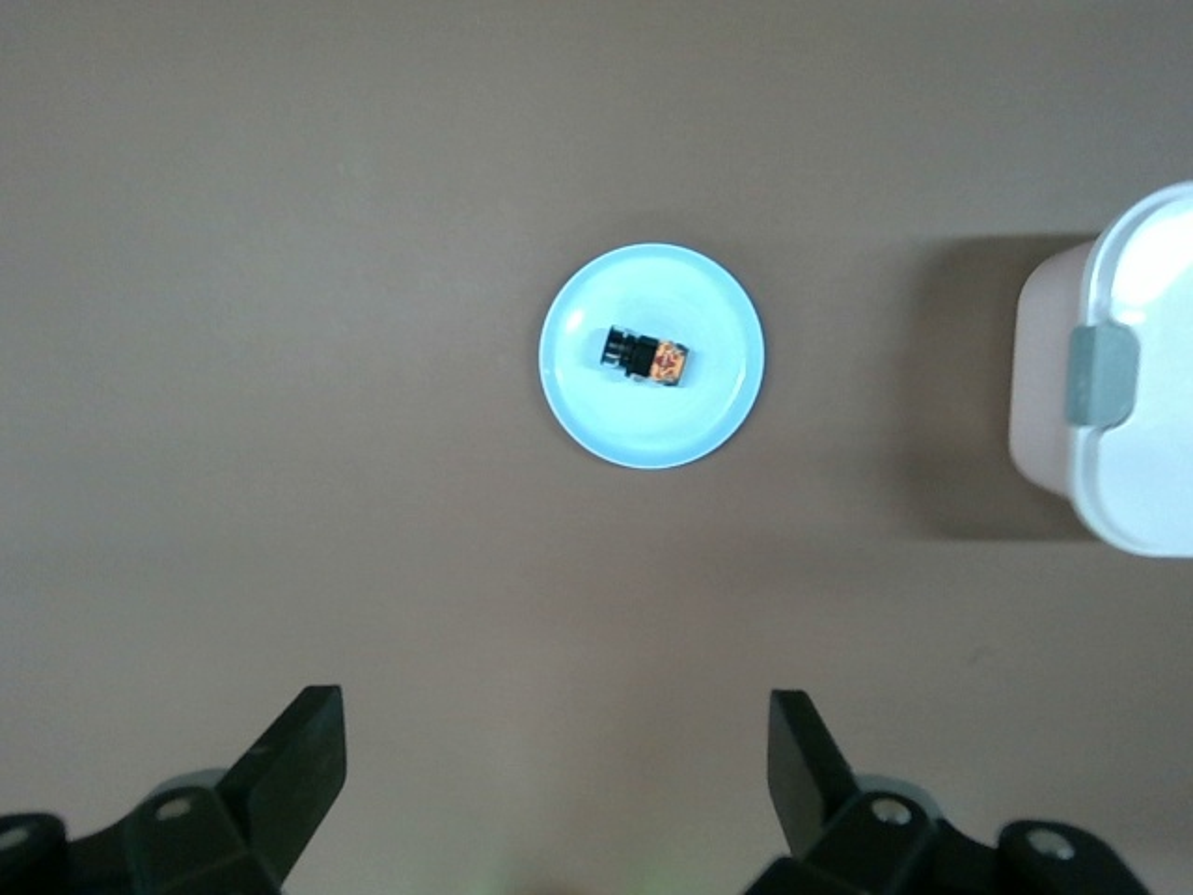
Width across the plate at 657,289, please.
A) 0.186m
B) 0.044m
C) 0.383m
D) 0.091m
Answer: A
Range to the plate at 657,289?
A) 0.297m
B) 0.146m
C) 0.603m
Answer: C
